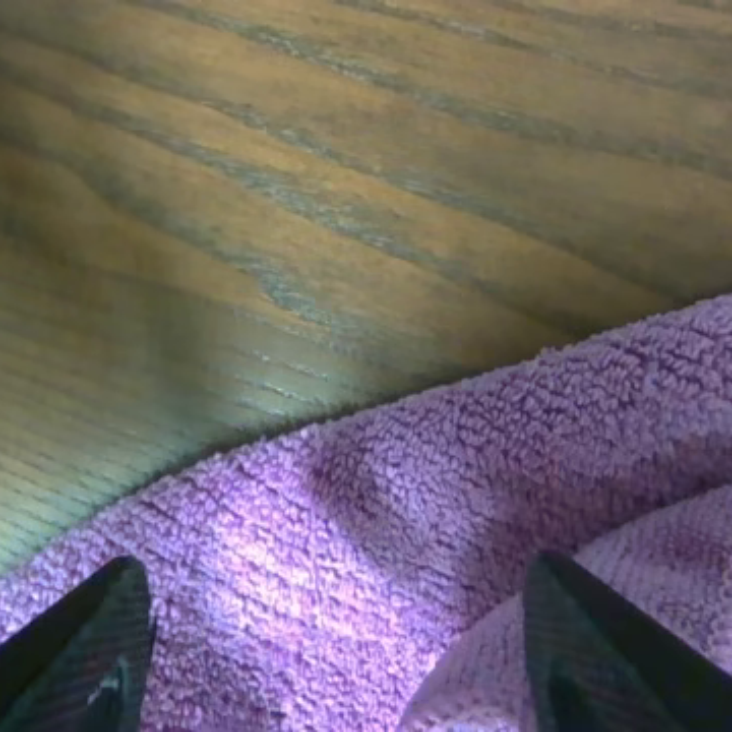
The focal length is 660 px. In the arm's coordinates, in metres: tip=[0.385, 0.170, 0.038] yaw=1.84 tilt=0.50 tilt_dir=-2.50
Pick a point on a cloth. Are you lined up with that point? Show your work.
Cloth: pixel (338, 545)
Spot straight below the gripper: (361, 546)
Gap right in the image ~ -0.005 m
Gap up in the image ~ 0.000 m
Image right, in the arm's axes = (cos(yaw), sin(yaw)) = (cos(1.84), sin(1.84)) = (-0.266, 0.964)
Image up, in the arm's axes = (-sin(yaw), cos(yaw)) = (-0.964, -0.266)
Move = gap right * image right + gap up * image up = -0.005 * (-0.266, 0.964) + 0.000 * (-0.964, -0.266) = (0.001, -0.005) m
Goal = tip + move = (0.385, 0.170) + (0.001, -0.005) = (0.386, 0.165) m
Distance to move = sqrt(0.001**2 + (-0.005)**2) = 0.005 m
Lined up (within 0.02 m)? 0.005 < 0.02, so yes
